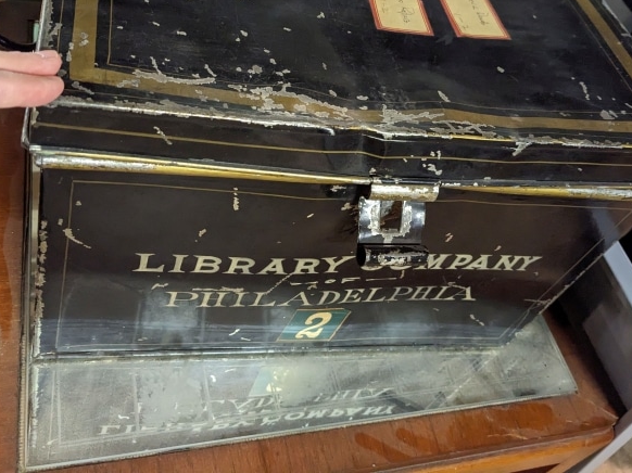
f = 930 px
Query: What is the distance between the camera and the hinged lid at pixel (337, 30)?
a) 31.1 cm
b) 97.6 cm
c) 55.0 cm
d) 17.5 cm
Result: c
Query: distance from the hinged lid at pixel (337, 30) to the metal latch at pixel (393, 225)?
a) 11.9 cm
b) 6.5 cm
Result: a
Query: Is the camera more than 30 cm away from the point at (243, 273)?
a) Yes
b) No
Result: a
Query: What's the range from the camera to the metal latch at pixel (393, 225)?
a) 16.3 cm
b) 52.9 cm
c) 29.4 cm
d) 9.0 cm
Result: b
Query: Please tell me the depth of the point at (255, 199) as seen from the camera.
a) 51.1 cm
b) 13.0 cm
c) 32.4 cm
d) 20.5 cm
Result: a
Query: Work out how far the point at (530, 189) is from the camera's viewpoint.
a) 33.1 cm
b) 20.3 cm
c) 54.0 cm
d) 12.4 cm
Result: c
